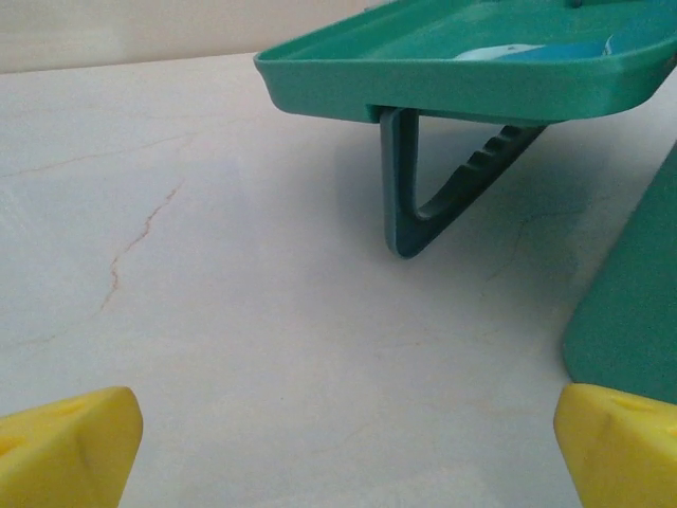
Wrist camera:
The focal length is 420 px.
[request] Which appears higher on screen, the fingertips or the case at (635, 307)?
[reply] The case at (635, 307) is higher in the shot.
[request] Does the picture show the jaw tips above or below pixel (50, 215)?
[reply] In the picture, the jaw tips are below pixel (50, 215).
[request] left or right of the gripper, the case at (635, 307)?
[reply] Right, that's it.
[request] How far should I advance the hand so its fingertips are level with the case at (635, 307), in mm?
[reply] 36 mm.
